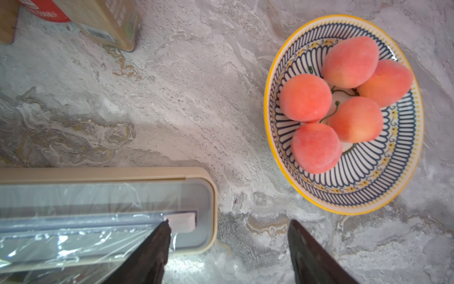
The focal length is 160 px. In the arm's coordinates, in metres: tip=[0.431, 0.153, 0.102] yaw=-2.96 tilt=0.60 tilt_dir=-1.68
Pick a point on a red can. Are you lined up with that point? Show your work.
Red can: at (52, 12)
Where the gripper would land if lowered straight down: (221, 214)
Error right in the picture ≈ -0.148 m
Error up in the picture ≈ 0.158 m
Picture right, in the arm's axes = (cos(yaw), sin(yaw)) = (cos(-2.96), sin(-2.96)) = (-0.984, -0.181)
Picture up, in the arm's axes = (-sin(yaw), cos(yaw)) = (0.181, -0.984)
Move = error right × picture right + error up × picture up = -0.148 × (-0.984, -0.181) + 0.158 × (0.181, -0.984) = (0.174, -0.129) m
Goal = tip + move = (0.431, 0.153) + (0.174, -0.129) = (0.605, 0.024) m
Length of the move = √(0.174² + (-0.129)²) = 0.217 m
Lined up (within 0.02 m)? 0.217 ≥ 0.02, so no
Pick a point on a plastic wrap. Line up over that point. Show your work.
Plastic wrap: at (73, 229)
Where the gripper would land if lowered straight down: (221, 214)
Error right in the picture ≈ -0.097 m
Error up in the picture ≈ -0.003 m
Picture right, in the arm's axes = (cos(yaw), sin(yaw)) = (cos(-2.96), sin(-2.96)) = (-0.984, -0.181)
Picture up, in the arm's axes = (-sin(yaw), cos(yaw)) = (0.181, -0.984)
Move = error right × picture right + error up × picture up = -0.097 × (-0.984, -0.181) + (-0.003) × (0.181, -0.984) = (0.095, 0.021) m
Goal = tip + move = (0.431, 0.153) + (0.095, 0.021) = (0.526, 0.174) m
Length of the move = √(0.095² + 0.021²) = 0.097 m
Lined up before the move (within 0.02 m)? 0.097 ≥ 0.02, so no
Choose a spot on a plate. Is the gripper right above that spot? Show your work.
Plate: at (371, 174)
Where the gripper would land if lowered straight down: (221, 214)
Error right in the picture ≈ 0.202 m
Error up in the picture ≈ 0.022 m
Picture right, in the arm's axes = (cos(yaw), sin(yaw)) = (cos(-2.96), sin(-2.96)) = (-0.984, -0.181)
Picture up, in the arm's axes = (-sin(yaw), cos(yaw)) = (0.181, -0.984)
Move = error right × picture right + error up × picture up = 0.202 × (-0.984, -0.181) + 0.022 × (0.181, -0.984) = (-0.195, -0.058) m
Goal = tip + move = (0.431, 0.153) + (-0.195, -0.058) = (0.236, 0.095) m
Length of the move = √((-0.195)² + (-0.058)²) = 0.203 m
Lined up (within 0.02 m)? 0.203 ≥ 0.02, so no
